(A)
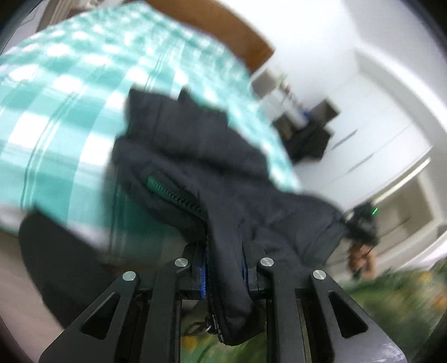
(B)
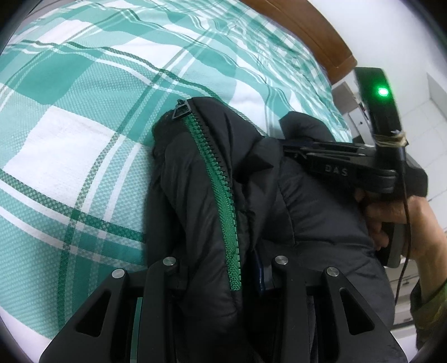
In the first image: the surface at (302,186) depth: 251.1 cm
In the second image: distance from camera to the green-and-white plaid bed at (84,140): 9.7 cm
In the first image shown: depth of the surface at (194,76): 79.1 cm
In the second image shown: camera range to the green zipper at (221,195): 9.8 cm
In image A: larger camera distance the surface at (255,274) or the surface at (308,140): the surface at (308,140)
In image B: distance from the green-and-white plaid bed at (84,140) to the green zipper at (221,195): 11.2 cm
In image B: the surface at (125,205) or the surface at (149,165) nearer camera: the surface at (125,205)
